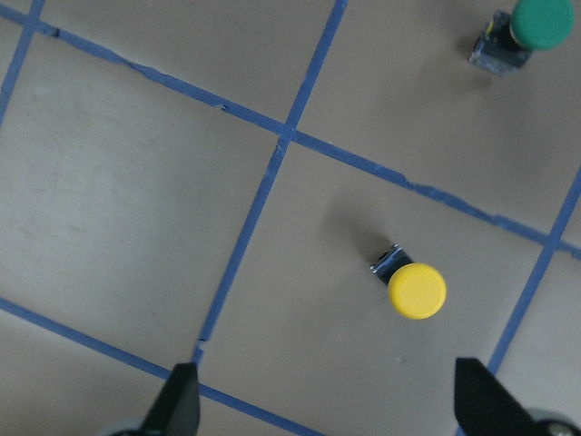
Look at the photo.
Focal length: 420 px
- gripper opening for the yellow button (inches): 1.5
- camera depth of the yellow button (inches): 11.2
